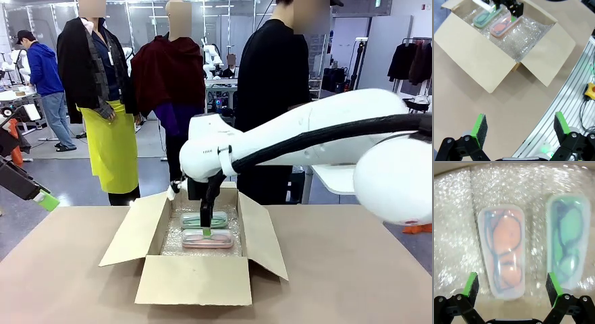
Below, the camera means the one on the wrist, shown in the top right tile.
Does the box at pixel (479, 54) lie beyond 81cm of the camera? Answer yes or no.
no

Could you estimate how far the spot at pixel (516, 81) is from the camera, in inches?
18.5in

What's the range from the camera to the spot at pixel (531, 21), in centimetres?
51.5cm

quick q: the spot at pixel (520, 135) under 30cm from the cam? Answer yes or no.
no

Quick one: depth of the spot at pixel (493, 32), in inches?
19.1in

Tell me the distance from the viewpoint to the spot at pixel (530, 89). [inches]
18.6in

